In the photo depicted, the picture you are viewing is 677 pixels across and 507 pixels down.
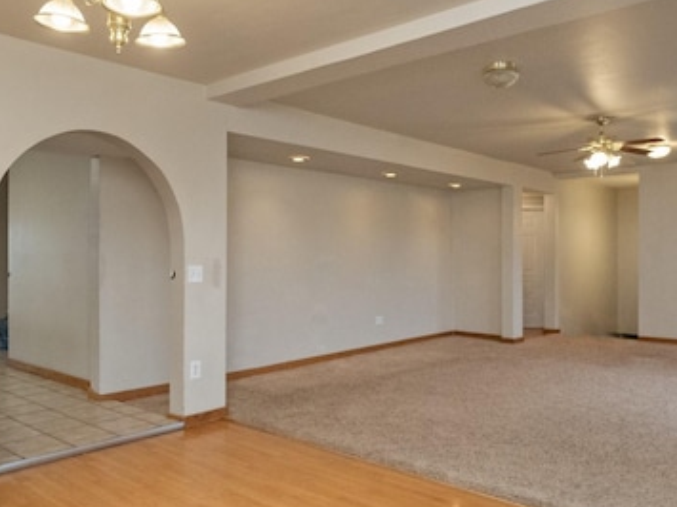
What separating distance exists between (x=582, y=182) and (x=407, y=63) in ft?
22.9

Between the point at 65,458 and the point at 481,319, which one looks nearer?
the point at 65,458

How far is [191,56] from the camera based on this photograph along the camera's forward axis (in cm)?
375

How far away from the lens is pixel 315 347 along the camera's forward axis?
22.6ft

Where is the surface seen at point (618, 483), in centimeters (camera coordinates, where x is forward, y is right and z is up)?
(329, 152, -125)

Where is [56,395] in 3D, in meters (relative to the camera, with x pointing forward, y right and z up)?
(5.12, -2.48, -1.25)

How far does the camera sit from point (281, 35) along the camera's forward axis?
11.2ft

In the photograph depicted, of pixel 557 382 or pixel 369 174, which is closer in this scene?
pixel 557 382

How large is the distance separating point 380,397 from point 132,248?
255cm

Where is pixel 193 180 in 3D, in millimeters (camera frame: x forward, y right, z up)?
(4345, -1067, 536)

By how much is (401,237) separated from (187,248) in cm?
432

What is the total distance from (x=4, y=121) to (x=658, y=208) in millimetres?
8082

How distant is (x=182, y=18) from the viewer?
3.14m

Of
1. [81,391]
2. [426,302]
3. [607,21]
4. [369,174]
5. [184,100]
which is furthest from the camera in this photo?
[426,302]

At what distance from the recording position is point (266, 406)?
4.85 m

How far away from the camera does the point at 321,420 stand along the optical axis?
14.6ft

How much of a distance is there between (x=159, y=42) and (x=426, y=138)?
14.7 ft

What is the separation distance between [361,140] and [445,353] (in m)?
3.11

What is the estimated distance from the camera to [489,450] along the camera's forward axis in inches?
149

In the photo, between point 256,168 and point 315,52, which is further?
point 256,168

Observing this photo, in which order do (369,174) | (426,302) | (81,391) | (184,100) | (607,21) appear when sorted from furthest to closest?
1. (426,302)
2. (369,174)
3. (81,391)
4. (184,100)
5. (607,21)

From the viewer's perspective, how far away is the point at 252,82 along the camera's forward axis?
4036 millimetres

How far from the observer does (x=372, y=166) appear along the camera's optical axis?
21.3 feet
